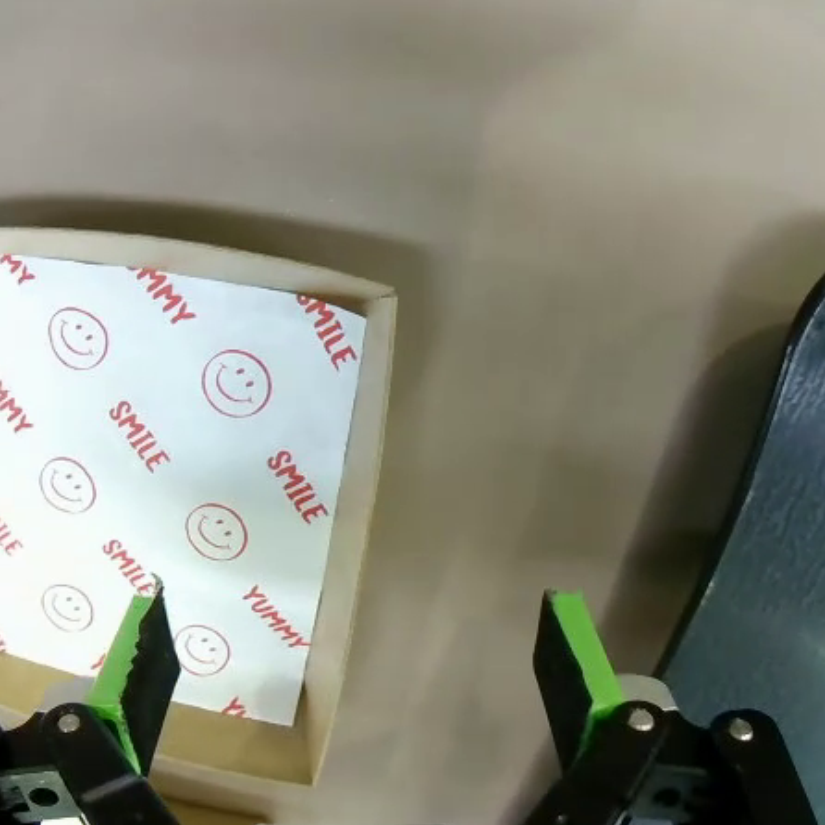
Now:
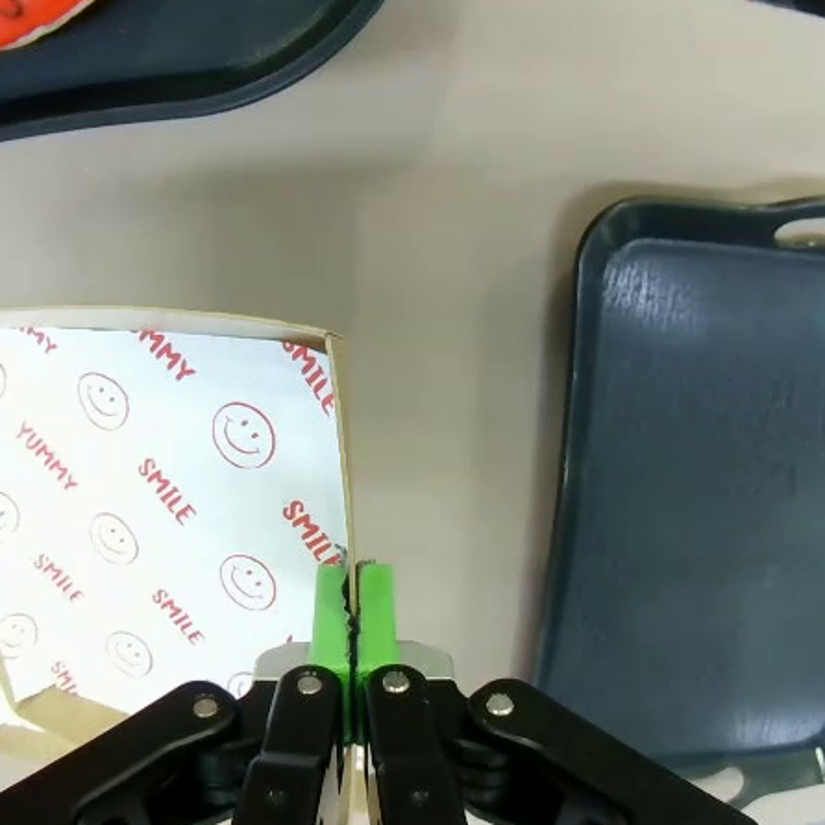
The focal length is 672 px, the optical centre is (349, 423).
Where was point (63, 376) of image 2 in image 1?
moved
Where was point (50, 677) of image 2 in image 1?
moved
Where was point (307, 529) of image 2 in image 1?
moved
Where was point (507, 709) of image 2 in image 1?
on the gripper
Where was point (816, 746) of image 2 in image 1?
out of view
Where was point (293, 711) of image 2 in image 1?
on the gripper
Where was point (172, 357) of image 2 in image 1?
moved
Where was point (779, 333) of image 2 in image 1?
out of view
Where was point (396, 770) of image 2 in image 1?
on the gripper
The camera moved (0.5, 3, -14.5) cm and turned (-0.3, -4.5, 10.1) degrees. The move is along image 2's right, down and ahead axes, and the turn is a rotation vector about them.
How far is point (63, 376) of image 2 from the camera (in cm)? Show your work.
Same point in image 1: it moved, so can't triangulate
Depth: about 15.5 cm
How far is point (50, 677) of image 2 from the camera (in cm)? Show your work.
Same point in image 1: it moved, so can't triangulate
Depth: about 19.1 cm
